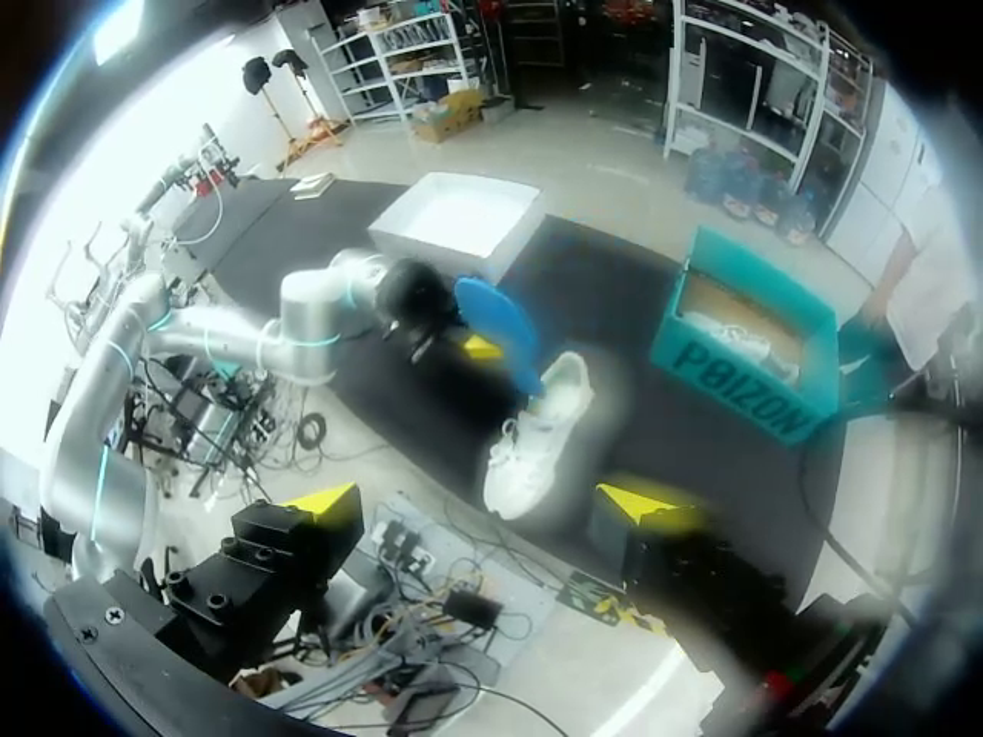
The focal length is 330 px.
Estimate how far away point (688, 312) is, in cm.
56.4
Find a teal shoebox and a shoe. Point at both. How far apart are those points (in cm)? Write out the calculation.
Teal shoebox: pixel (725, 284), depth ≈ 59.2 cm
Shoe: pixel (524, 459), depth ≈ 47.2 cm
Offset in the image plane ≈ 61.8 cm
Depth offset = 59.2 − 47.2 = 12.0 cm
Distance = √(offset in the image plane² + depth offset²) = √(61.8² + 12.0²) = 63.0 cm
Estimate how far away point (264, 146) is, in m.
2.863
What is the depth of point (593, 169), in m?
2.079
